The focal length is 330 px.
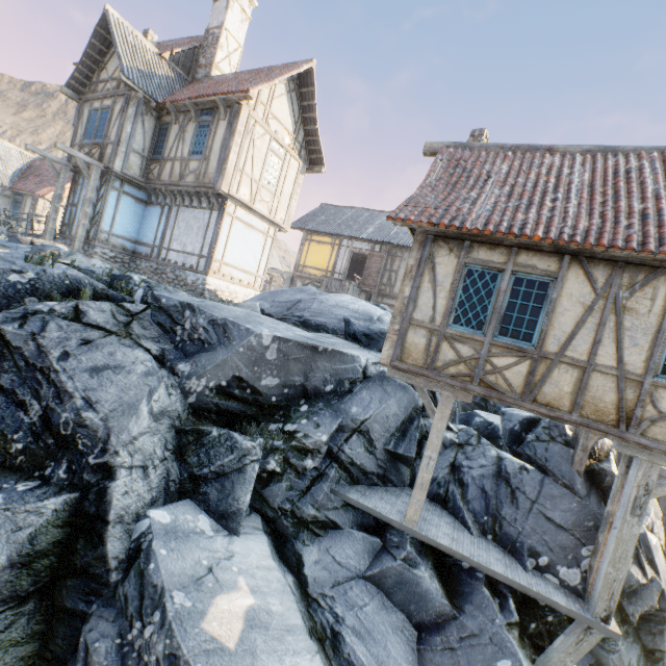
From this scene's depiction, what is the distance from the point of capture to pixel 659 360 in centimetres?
540

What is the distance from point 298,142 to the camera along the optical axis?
14273 millimetres

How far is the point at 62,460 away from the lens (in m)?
5.43

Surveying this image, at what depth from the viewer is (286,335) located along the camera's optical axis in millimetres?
7574

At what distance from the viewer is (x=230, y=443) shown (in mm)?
6738

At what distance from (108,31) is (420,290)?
55.5 ft

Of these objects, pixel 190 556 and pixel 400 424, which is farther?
pixel 400 424

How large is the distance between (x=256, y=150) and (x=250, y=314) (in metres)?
7.68

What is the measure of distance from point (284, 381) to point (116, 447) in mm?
3347

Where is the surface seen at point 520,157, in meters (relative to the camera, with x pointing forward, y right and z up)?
(8.11, 4.57, 4.27)

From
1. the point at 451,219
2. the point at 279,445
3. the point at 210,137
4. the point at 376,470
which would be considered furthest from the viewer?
the point at 210,137

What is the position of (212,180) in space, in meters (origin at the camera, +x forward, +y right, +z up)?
(11.65, -4.20, 5.33)

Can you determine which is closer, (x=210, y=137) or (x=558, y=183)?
(x=558, y=183)

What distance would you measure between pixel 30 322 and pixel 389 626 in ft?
29.2

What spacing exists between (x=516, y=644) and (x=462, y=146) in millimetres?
10677

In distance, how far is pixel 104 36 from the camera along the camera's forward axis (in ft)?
44.2

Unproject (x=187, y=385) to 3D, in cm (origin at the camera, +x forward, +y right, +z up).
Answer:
(684, -298, -108)

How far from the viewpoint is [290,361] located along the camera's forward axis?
753cm

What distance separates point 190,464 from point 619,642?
1066 centimetres

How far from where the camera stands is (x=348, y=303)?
1052 cm

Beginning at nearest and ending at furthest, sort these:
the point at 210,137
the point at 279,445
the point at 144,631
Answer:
the point at 144,631
the point at 279,445
the point at 210,137

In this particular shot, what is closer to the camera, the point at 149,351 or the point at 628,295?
the point at 628,295

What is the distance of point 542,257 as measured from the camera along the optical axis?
243 inches
